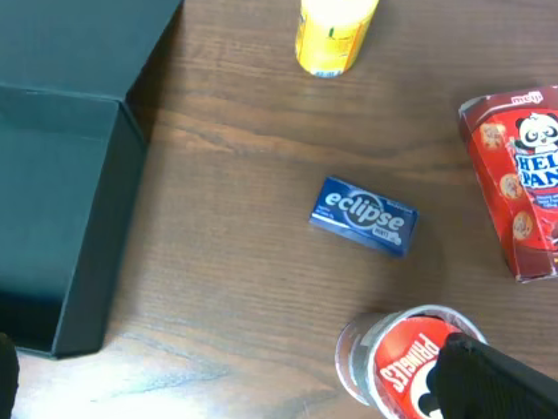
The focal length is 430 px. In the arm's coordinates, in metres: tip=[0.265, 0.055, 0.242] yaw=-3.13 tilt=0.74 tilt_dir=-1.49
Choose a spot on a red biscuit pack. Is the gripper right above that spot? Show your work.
Red biscuit pack: at (552, 218)
Going straight down, the gripper lands at: (246, 352)
Offset right in the image ≈ 0.219 m
Offset up in the image ≈ 0.091 m
Image right, in the arm's axes = (cos(yaw), sin(yaw)) = (cos(-3.13), sin(-3.13)) = (-1.000, -0.012)
Image up, in the arm's axes = (-sin(yaw), cos(yaw)) = (0.012, -1.000)
Move = offset right × image right + offset up × image up = 0.219 × (-1.000, -0.012) + 0.091 × (0.012, -1.000) = (-0.218, -0.094) m
Target = tip + move = (0.265, 0.055) + (-0.218, -0.094) = (0.047, -0.039) m
Length of the move = √((-0.218)² + (-0.094)²) = 0.237 m
Lined up (within 0.02 m)? 0.237 ≥ 0.02, so no
